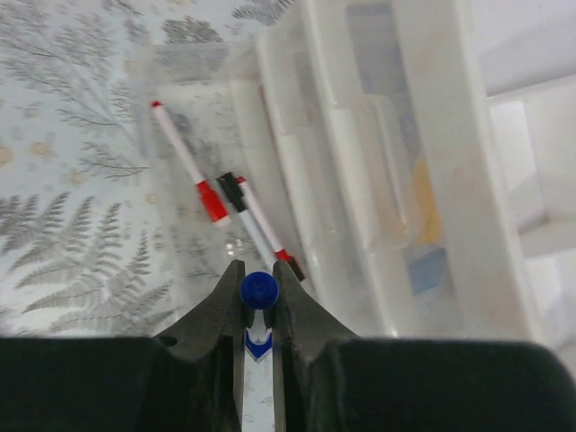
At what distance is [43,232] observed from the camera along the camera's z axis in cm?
27.0

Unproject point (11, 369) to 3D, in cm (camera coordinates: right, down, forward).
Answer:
(-2.3, 1.3, 3.1)

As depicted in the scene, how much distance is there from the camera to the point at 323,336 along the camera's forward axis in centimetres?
7.8

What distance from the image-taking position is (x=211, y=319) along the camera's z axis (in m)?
0.086

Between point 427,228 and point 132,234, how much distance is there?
0.702 ft

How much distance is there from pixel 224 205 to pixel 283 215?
57mm

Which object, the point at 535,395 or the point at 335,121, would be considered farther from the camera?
the point at 335,121

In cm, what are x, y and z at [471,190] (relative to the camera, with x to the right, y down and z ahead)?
(7.2, -1.0, 15.8)

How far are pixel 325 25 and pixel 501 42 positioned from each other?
3.60 inches

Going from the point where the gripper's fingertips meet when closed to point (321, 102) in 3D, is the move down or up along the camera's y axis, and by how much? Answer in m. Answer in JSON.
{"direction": "up", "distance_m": 0.085}

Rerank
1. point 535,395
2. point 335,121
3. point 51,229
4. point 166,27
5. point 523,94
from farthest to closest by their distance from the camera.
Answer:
1. point 166,27
2. point 51,229
3. point 335,121
4. point 523,94
5. point 535,395

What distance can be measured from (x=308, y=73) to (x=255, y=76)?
9.2cm

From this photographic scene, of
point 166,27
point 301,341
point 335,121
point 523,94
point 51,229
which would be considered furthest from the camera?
point 166,27

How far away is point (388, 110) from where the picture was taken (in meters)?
0.211

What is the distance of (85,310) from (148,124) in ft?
0.498

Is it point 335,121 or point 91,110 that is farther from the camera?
point 91,110

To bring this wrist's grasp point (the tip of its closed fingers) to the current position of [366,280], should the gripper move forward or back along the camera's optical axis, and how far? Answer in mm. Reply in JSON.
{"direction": "forward", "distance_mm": 84}

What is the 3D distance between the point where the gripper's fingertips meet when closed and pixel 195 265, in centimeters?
18.4

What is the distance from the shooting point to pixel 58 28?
27.9 cm

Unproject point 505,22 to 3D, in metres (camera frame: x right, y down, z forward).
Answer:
(0.097, -0.087, 0.180)

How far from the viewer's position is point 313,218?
284 millimetres

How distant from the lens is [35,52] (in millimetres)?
272

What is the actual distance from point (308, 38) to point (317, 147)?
71mm

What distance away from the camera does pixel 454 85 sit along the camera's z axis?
153 mm

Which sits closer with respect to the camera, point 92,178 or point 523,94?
point 523,94

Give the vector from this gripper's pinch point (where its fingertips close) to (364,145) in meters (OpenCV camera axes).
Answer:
(0.054, -0.060, 0.074)

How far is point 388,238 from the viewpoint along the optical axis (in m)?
0.226
